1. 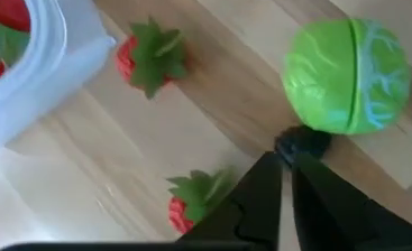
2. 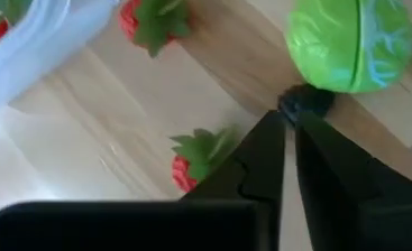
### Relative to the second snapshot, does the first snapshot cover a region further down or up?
up

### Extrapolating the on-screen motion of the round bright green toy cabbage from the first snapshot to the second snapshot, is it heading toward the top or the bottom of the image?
the top

